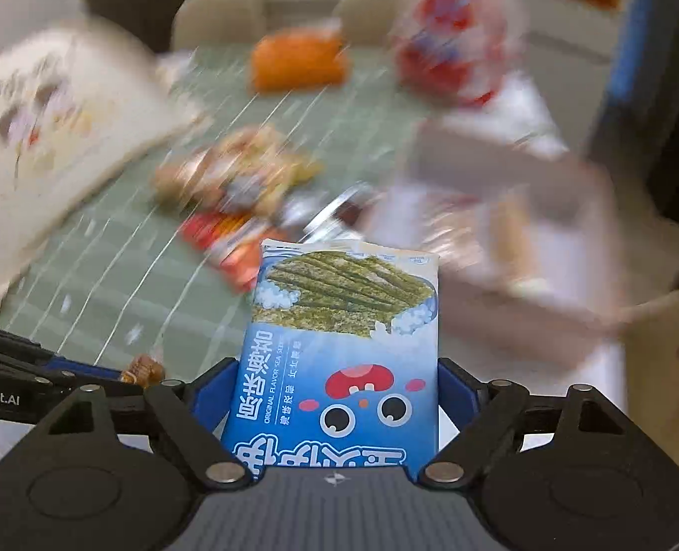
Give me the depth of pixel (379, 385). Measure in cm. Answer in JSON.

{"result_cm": 10.5}

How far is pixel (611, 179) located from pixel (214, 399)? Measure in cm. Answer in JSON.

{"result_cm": 235.7}

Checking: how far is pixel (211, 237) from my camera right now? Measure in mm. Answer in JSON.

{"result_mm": 335}

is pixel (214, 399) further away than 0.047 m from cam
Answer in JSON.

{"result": true}

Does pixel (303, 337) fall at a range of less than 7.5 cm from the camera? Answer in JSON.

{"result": false}

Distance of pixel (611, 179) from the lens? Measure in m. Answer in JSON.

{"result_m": 1.692}

